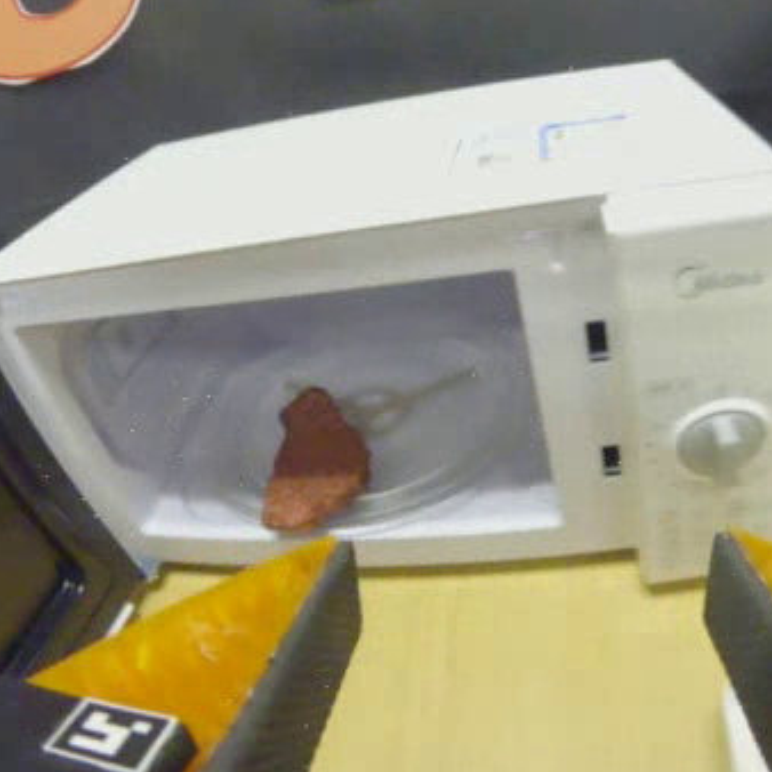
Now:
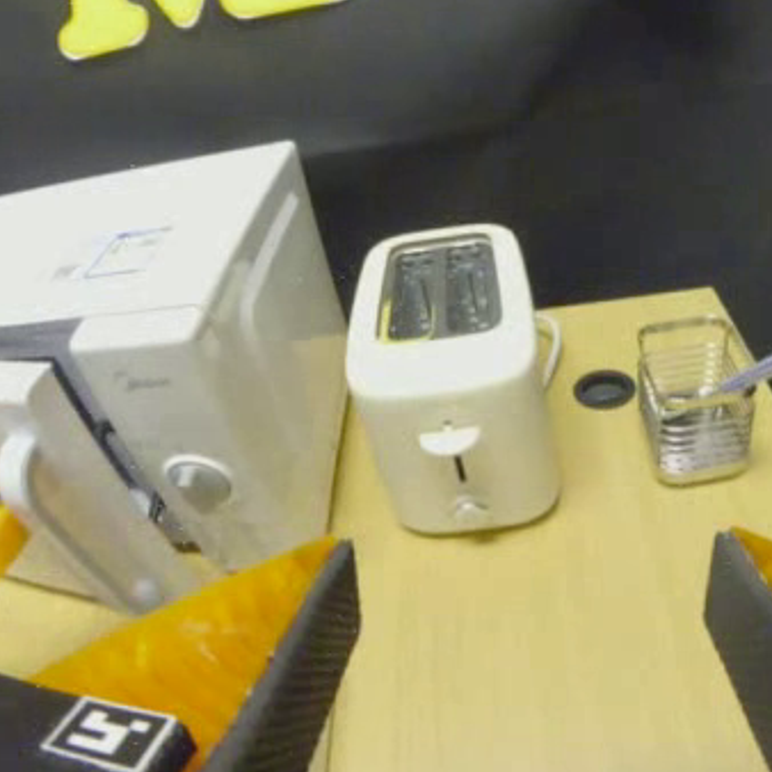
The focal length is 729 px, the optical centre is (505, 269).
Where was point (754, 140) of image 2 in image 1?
out of view
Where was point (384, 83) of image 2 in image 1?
[697, 29]
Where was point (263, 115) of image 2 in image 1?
[555, 59]
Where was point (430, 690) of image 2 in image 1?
out of view
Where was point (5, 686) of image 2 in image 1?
on the gripper
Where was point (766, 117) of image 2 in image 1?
out of view
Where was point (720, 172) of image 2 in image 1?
out of view
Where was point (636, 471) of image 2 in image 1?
out of view
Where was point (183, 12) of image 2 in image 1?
out of view
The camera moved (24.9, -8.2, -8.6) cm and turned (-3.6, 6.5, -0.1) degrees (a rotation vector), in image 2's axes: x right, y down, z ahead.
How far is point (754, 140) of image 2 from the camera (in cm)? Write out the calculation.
Same point in image 1: out of view, so can't triangulate
Estimated depth ≈ 77.6 cm
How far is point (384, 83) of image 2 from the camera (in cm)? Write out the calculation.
Same point in image 1: (697, 29)
Lens distortion: too large to triangulate
Estimated depth ≈ 74.4 cm
